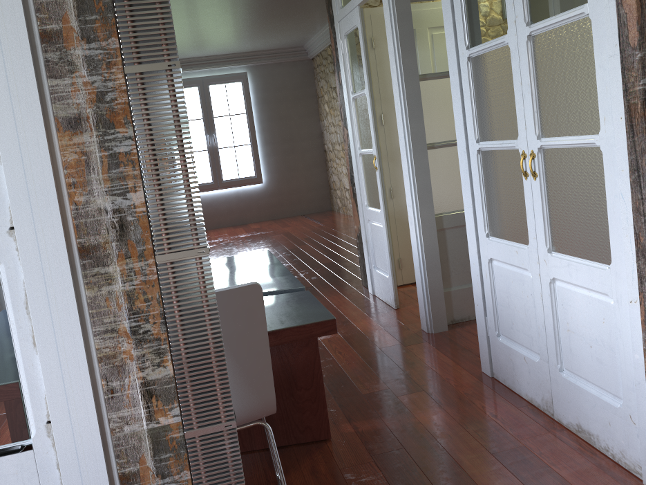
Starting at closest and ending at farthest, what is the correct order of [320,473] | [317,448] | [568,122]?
[568,122] < [320,473] < [317,448]

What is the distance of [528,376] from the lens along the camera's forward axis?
2785mm

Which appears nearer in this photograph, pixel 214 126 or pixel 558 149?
pixel 558 149

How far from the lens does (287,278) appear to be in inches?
116

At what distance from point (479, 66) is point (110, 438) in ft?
7.15

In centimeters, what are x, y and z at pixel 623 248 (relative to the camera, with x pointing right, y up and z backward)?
(98, -2, -202)

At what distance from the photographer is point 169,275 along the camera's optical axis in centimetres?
131

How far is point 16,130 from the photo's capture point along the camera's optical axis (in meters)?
1.24

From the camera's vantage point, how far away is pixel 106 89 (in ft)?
4.11

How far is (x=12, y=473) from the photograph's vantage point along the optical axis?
4.38 feet

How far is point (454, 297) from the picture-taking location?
401 cm

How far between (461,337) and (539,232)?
56.1 inches

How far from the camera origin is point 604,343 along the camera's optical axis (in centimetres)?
222

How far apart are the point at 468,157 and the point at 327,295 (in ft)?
8.22

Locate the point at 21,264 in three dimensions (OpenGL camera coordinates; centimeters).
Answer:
(-63, -5, -127)

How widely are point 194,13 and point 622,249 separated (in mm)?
6371

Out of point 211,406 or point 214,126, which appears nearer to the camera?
point 211,406

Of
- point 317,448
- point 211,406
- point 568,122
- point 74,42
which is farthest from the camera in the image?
point 317,448

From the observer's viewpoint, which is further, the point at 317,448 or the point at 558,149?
the point at 317,448

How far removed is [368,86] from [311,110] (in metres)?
6.96

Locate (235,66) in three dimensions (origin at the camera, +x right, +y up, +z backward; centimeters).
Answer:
(-153, 310, -1061)

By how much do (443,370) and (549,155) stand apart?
1418mm

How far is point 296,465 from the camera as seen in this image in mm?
2546
